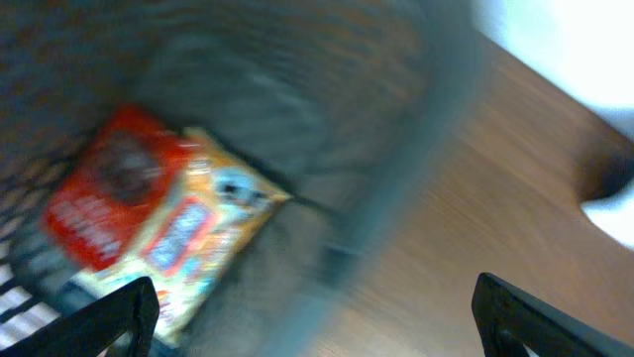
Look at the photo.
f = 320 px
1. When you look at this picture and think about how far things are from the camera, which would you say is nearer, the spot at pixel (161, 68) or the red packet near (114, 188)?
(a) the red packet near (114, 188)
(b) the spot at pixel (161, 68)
a
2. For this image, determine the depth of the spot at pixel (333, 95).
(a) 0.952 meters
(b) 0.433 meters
b
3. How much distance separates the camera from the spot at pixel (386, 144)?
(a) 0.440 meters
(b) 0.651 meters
a
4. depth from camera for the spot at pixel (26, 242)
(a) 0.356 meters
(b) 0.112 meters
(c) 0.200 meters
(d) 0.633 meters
a
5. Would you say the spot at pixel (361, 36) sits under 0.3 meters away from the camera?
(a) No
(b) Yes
a
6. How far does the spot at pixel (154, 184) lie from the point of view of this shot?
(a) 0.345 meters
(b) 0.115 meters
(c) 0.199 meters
a
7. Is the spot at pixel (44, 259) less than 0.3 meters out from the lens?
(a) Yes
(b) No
b
